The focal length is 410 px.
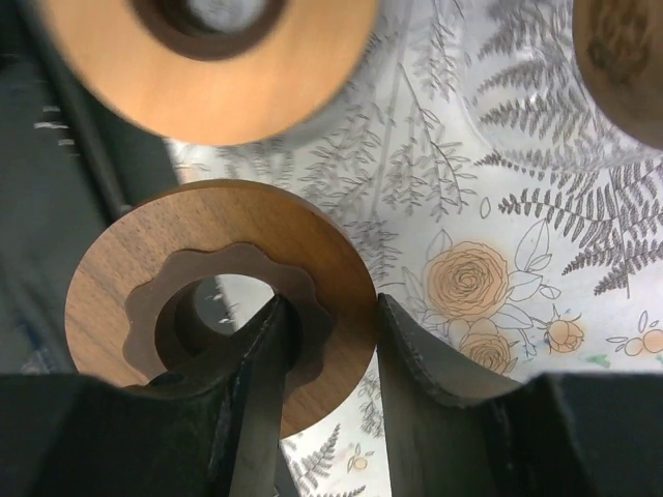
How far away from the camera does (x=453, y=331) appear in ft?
0.652

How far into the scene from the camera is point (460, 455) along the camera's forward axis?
5.5 cm

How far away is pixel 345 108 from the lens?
0.173 m

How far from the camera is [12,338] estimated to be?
8.08 inches

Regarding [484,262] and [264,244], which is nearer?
[264,244]

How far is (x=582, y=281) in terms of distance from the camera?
19.0cm

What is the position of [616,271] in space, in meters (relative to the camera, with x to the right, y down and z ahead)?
(0.132, 0.009, 0.188)

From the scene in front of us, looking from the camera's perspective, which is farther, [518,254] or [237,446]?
[518,254]

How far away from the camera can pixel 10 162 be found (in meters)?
0.182

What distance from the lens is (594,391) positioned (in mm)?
32

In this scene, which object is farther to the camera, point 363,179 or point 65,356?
point 65,356

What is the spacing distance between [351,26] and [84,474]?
14.7 centimetres

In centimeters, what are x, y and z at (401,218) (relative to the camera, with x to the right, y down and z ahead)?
(3.0, -1.5, 18.5)

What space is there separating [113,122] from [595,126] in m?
0.211

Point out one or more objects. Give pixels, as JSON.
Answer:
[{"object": "dark wooden ring", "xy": [114, 280]}]

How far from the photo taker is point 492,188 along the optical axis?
180 mm

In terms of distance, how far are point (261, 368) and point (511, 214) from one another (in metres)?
0.140

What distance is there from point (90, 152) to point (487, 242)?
0.187 meters
